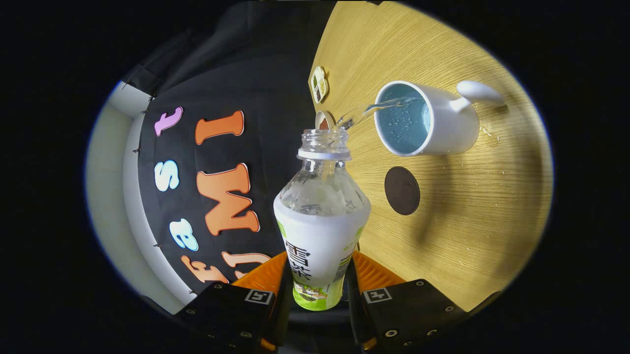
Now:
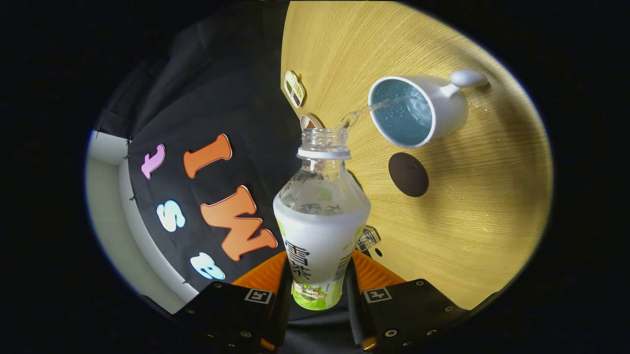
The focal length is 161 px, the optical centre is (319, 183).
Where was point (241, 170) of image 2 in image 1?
[247, 149]
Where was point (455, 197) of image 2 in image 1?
[441, 224]
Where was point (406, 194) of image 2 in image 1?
[394, 210]
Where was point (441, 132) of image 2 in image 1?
[440, 148]
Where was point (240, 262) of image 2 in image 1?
[218, 238]
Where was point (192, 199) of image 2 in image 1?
[192, 164]
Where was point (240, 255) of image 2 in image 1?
[219, 231]
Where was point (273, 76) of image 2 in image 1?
[303, 68]
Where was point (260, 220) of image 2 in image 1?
[249, 201]
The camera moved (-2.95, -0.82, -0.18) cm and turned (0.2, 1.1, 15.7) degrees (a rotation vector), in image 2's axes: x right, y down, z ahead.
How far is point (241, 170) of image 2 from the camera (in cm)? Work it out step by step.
Match in image 1: (247, 149)
Lens distortion: too large to triangulate
Depth ≈ 70.6 cm
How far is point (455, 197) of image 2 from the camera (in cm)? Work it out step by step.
Match in image 1: (441, 224)
Lens distortion: too large to triangulate
Depth ≈ 21.7 cm
